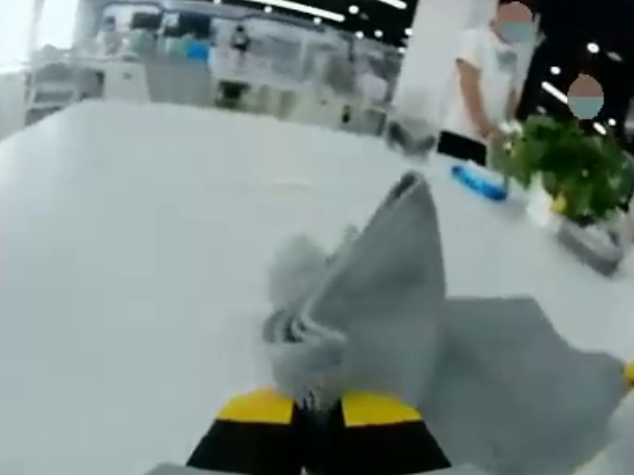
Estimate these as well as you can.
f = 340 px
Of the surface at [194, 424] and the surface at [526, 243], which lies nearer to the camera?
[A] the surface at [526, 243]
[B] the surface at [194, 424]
B
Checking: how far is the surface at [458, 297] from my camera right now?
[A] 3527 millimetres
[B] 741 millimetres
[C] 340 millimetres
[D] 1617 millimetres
C
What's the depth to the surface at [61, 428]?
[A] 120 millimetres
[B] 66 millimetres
A
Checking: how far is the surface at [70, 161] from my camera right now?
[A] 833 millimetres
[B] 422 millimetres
B
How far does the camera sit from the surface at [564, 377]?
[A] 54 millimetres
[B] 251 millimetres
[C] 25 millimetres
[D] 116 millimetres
B
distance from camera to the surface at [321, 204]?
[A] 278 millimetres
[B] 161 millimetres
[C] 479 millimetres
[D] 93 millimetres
C
